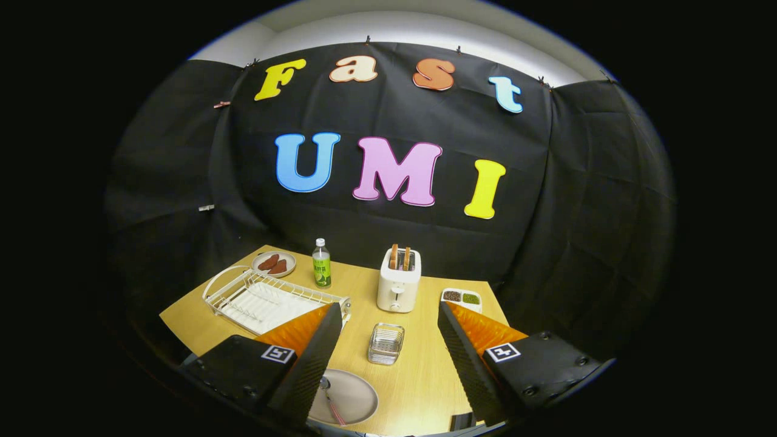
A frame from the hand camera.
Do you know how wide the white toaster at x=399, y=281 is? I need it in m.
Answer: 0.110
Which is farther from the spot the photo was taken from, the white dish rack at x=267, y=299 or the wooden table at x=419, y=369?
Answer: white dish rack
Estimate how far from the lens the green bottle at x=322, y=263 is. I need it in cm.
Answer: 60.1
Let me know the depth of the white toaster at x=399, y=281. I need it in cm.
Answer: 52.1
